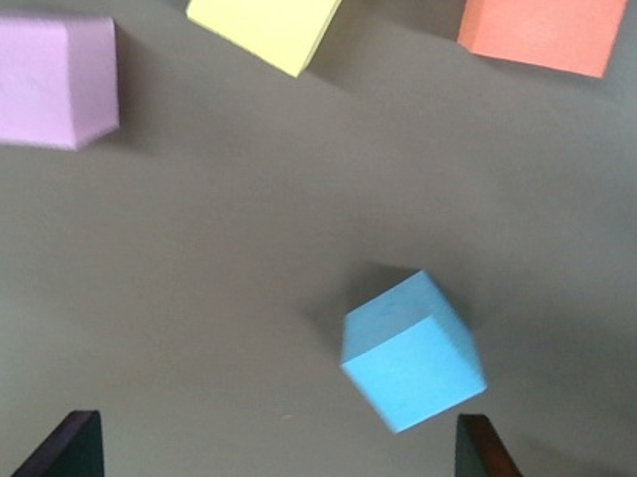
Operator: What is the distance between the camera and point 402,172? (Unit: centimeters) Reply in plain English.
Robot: About 36.6 centimetres.
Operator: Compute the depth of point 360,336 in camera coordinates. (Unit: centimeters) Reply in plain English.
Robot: About 36.7 centimetres from the camera.
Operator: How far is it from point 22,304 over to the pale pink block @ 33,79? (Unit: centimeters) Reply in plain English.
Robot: Around 19.1 centimetres.
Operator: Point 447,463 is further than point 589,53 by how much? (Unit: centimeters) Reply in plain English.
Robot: My estimate is 17.8 centimetres.
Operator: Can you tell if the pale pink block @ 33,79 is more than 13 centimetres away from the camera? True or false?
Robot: True.
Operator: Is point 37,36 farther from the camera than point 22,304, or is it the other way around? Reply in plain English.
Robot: Looks like point 22,304.
